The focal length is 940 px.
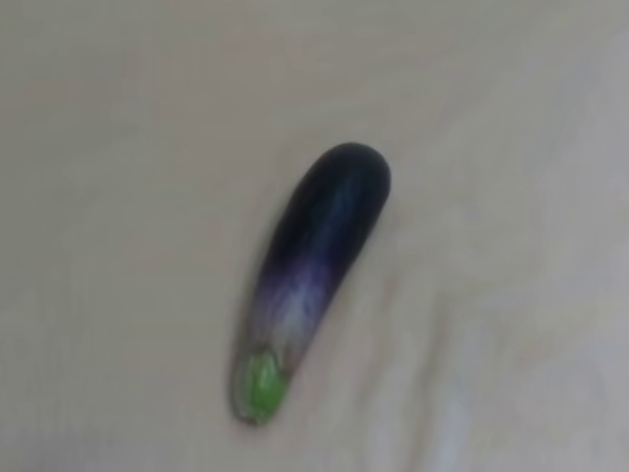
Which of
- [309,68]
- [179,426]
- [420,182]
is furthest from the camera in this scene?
[309,68]

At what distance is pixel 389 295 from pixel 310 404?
7.0 centimetres

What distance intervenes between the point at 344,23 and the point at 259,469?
30.0 cm

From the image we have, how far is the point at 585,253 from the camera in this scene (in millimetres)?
471

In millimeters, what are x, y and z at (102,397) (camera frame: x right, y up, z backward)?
(-98, -75, -438)

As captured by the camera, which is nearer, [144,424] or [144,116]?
[144,424]

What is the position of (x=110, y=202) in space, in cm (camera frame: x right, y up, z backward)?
(-11.0, 1.8, -51.3)

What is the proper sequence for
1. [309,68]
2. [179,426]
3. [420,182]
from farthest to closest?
[309,68] → [420,182] → [179,426]

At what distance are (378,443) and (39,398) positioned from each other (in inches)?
6.25

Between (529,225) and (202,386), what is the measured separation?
0.184m

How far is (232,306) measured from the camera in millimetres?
465

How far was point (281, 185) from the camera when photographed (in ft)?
1.681

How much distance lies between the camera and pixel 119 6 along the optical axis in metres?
0.618

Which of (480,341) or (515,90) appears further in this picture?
(515,90)

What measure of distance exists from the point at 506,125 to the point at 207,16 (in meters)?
0.206

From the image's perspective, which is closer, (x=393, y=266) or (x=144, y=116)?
(x=393, y=266)

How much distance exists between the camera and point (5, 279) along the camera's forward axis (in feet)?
1.591

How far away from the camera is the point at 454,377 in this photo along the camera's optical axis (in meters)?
0.431

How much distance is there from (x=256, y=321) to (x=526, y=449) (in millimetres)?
131

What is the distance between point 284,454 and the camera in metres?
0.414

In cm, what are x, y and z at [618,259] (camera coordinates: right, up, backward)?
(15.0, -1.2, -46.7)

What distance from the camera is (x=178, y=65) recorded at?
58.0cm

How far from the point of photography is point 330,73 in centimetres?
56.6
